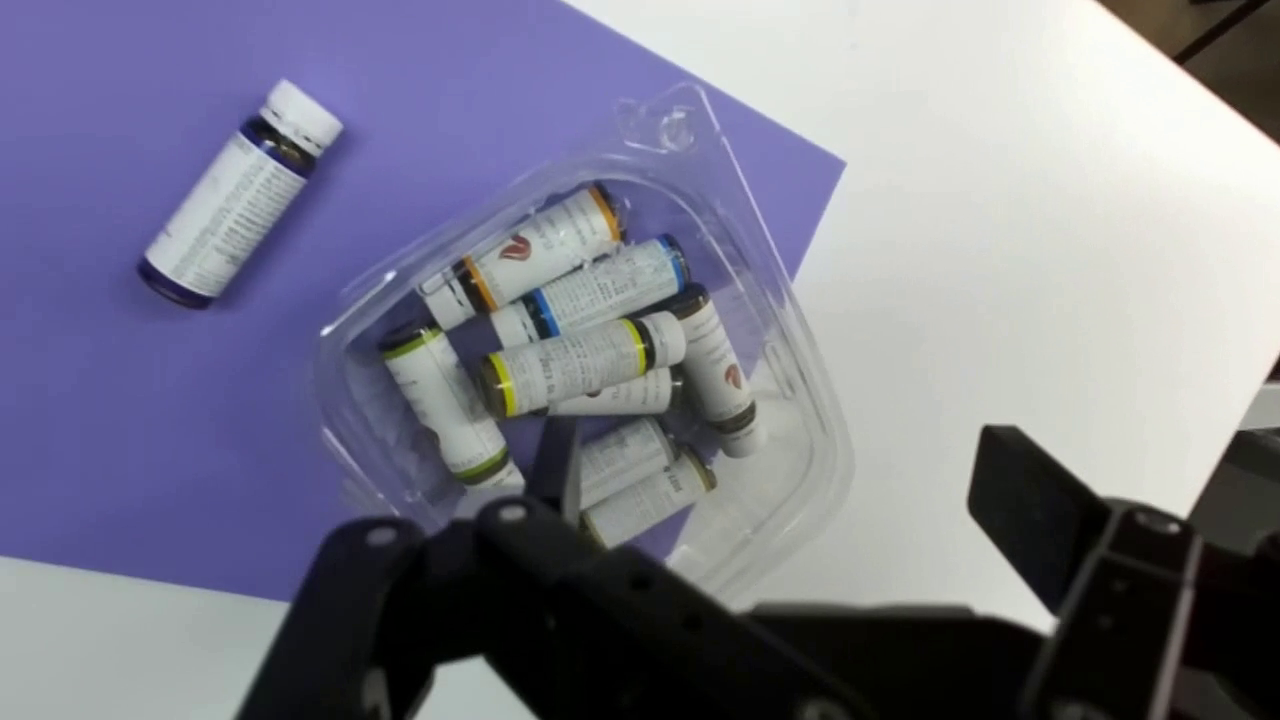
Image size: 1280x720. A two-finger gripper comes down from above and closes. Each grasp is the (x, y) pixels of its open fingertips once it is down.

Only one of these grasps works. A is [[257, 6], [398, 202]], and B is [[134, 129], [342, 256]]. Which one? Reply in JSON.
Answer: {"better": "B", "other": "slips"}

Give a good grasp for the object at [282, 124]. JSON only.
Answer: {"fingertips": [[177, 148], [309, 237]]}

